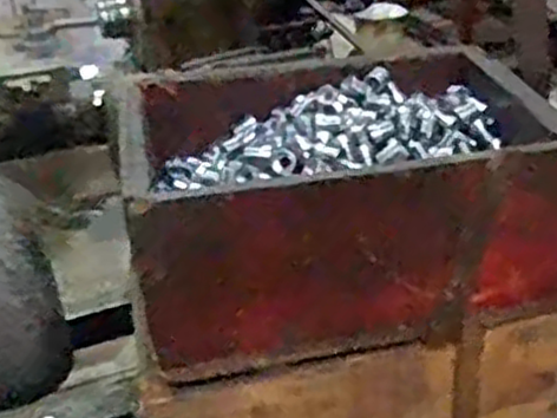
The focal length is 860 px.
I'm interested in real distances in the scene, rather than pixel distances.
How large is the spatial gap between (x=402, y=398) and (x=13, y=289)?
321mm

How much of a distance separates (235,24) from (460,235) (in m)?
0.812

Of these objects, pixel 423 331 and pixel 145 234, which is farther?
pixel 423 331

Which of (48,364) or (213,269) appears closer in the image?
(213,269)

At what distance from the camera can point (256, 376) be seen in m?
0.672

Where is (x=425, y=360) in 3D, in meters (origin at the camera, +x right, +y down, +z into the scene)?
(0.121, 0.125, 0.704)

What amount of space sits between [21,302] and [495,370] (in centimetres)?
38.5

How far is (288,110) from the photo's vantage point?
77.3 centimetres

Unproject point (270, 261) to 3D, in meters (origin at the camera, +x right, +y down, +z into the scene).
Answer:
(-0.005, 0.039, 0.638)

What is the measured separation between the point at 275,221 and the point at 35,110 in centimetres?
67.6

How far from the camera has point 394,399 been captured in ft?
2.346

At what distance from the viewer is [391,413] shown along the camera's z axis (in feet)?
2.362

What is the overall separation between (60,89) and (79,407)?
1.709 feet

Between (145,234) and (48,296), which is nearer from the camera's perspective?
(145,234)

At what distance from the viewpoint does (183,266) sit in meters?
0.623

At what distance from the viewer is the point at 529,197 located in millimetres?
646

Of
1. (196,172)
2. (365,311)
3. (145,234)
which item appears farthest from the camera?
(196,172)

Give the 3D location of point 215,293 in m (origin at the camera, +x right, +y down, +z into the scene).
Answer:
(-0.046, 0.062, 0.638)

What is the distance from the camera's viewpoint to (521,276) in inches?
26.95

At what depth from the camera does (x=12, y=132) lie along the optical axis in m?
1.216

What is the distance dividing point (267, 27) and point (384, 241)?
0.800 metres

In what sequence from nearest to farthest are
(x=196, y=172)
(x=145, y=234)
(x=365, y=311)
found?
(x=145, y=234) → (x=365, y=311) → (x=196, y=172)

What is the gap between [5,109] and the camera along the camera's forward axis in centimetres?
119.5
